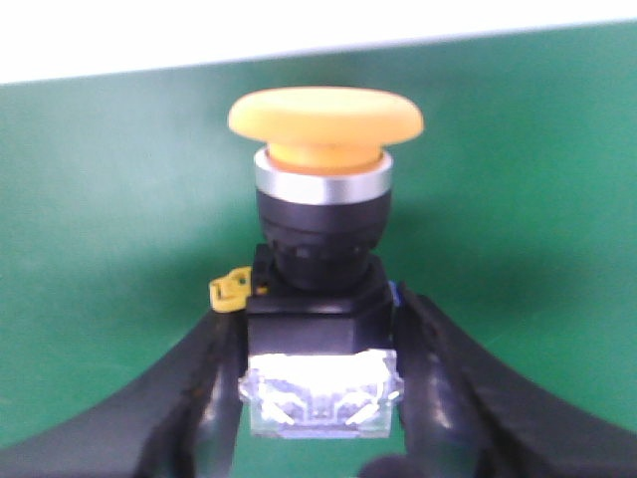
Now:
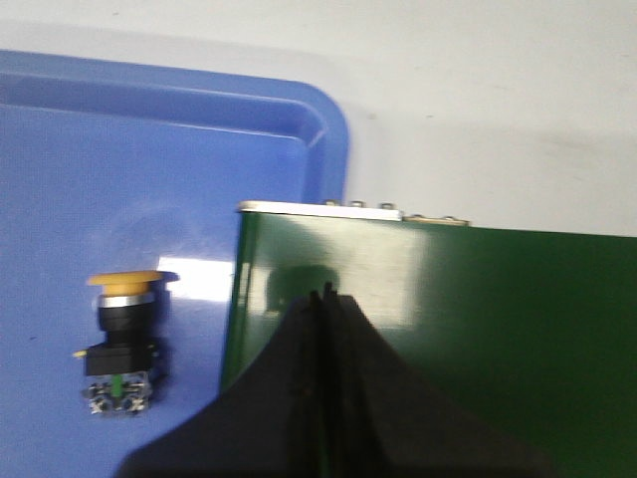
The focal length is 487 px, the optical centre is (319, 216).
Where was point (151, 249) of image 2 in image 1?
out of view
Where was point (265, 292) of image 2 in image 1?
out of view
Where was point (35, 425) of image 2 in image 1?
out of view
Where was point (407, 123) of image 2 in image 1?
out of view
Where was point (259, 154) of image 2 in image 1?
out of view
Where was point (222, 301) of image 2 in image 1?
out of view
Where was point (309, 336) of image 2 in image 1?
on the gripper
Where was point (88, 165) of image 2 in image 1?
out of view
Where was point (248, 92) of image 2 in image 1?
out of view
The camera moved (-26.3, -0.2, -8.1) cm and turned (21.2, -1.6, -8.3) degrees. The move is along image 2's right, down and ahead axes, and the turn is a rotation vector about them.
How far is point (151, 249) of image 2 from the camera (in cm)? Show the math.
Same point in image 1: out of view, so can't triangulate
Depth by eye ≈ 29.2 cm
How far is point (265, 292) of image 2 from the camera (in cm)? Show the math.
Same point in image 1: out of view, so can't triangulate
Depth by eye ≈ 22.9 cm
